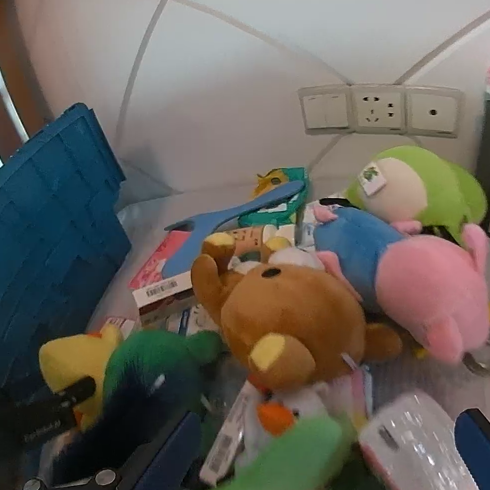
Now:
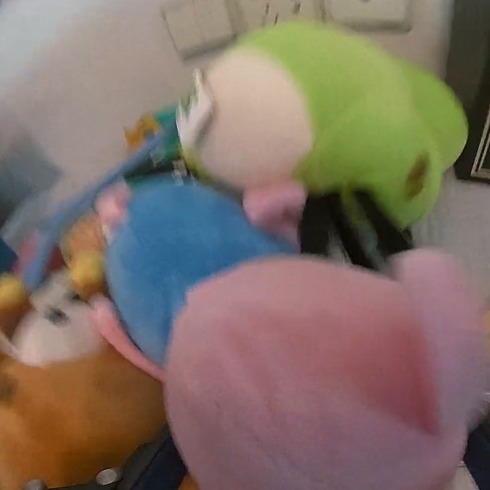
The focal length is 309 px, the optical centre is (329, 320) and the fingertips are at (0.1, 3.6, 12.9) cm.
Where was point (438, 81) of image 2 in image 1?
[471, 176]
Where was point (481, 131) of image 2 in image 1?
out of view
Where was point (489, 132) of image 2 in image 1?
out of view
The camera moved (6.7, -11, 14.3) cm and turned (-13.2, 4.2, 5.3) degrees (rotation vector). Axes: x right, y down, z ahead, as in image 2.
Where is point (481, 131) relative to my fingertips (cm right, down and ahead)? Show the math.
Same point in image 1: out of view, so can't triangulate
Depth by eye ≈ 17.8 cm
Right of the camera ≈ 11.4 cm
Down from the camera ≈ -14.2 cm
Offset = (right, down, depth) − fingertips = (11.4, -14.2, 17.8) − (0.1, 3.6, 12.9) = (11.3, -17.8, 4.9) cm
Between the fingers? no
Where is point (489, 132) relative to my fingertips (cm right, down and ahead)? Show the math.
Same point in image 1: out of view, so can't triangulate
Depth by eye ≈ 17.6 cm
Right of the camera ≈ 12.0 cm
Down from the camera ≈ -14.1 cm
Offset = (right, down, depth) − fingertips = (12.0, -14.1, 17.6) − (0.1, 3.6, 12.9) = (11.9, -17.7, 4.7) cm
Between the fingers? no
